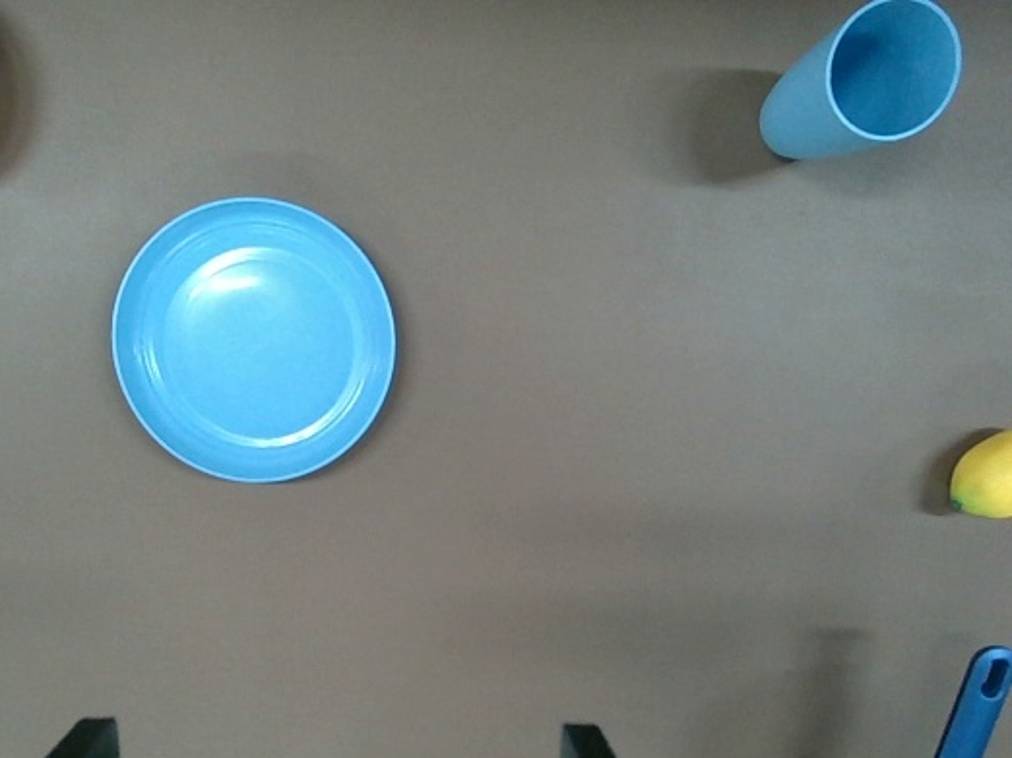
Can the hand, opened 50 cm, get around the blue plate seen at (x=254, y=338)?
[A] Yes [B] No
A

